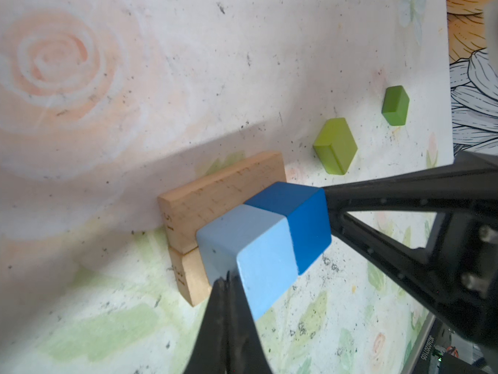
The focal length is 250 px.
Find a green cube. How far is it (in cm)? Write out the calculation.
Location: (334, 146)
Edges: (325, 123), (346, 171)
Apparent size = √((346 − 325)² + (171 − 123)²) = 52 px
True size ≈ 3.9 cm
Distance = focal length × true size / apparent size = 250 × 3.9 / 52 = 18.8 cm
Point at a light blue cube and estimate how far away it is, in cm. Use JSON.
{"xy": [245, 241], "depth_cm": 9.6}
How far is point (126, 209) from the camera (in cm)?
11.0
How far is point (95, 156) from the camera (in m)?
0.102
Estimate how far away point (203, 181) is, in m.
0.123
